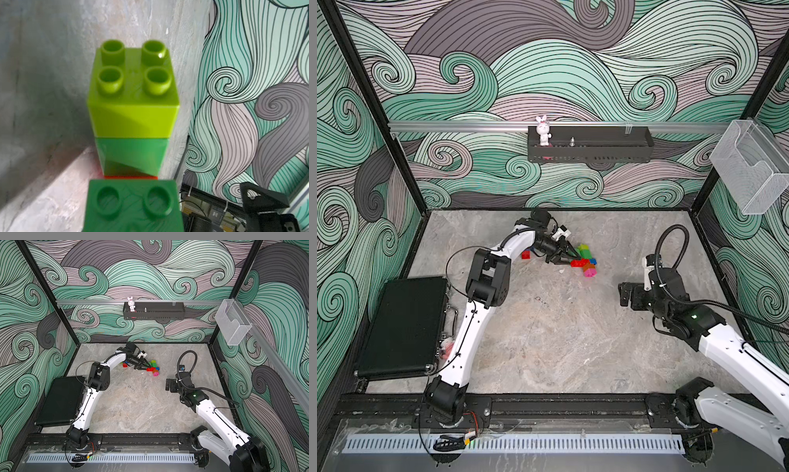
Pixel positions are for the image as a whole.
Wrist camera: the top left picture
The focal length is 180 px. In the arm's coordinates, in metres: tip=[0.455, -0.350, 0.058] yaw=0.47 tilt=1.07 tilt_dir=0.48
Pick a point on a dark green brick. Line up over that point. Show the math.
Dark green brick: at (132, 229)
Spot straight below the gripper: (63, 186)
Error right in the image ≈ -0.023 m (as if seen from straight overhead; perspective puts the point's pixel right of the landing spot)
Error up in the image ≈ 0.033 m (as if seen from straight overhead; perspective puts the point's pixel below the landing spot)
Image right, in the arm's axes = (cos(yaw), sin(yaw)) = (cos(0.47), sin(0.47)) = (0.892, 0.453)
Image up, in the arm's axes = (-sin(yaw), cos(yaw)) = (-0.453, 0.892)
Move = error right · image right + error up · image up = -0.023 · (0.892, 0.453) + 0.033 · (-0.453, 0.892) = (-0.035, 0.019) m
New position = tip + move = (0.455, -0.350) + (-0.035, 0.019) = (0.420, -0.331) m
Length of the move = √((-0.035)² + 0.019²) = 0.040 m
Lined up before the move (within 0.02 m)? 0.040 ≥ 0.02, so no
